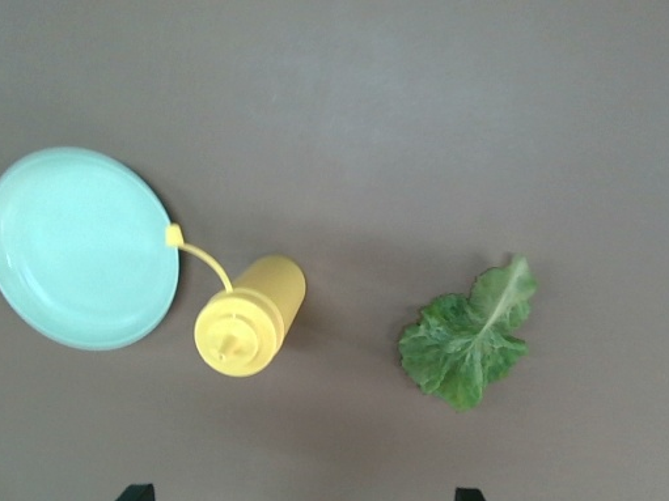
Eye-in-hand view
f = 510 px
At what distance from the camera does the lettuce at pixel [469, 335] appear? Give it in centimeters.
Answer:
roughly 51.1 cm
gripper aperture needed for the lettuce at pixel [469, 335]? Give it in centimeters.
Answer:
roughly 10.5 cm
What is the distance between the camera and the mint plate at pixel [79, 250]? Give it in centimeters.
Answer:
roughly 52.1 cm
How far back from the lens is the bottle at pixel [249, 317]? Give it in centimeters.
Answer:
roughly 36.2 cm
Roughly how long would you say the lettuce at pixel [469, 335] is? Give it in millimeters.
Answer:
roughly 160 mm
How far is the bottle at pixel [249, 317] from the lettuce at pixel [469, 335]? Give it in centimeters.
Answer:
roughly 24.5 cm
